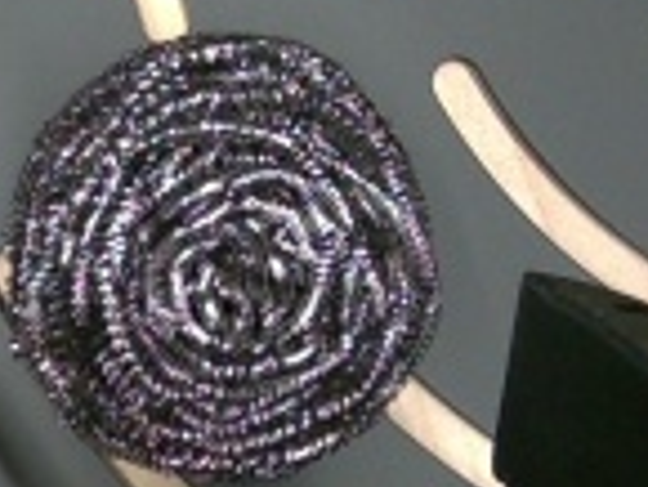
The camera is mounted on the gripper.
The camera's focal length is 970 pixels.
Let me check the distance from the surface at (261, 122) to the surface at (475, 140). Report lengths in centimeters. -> I get 6 centimeters.
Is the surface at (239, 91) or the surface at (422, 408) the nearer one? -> Looks like the surface at (239, 91).
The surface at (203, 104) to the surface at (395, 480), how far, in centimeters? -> They're about 8 centimeters apart.
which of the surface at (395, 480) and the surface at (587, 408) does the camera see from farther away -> The more distant is the surface at (395, 480).
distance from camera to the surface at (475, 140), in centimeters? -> 17 centimeters, roughly.
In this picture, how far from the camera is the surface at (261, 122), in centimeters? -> 13 centimeters from the camera.
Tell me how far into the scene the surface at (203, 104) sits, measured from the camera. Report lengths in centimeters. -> 13 centimeters or so.
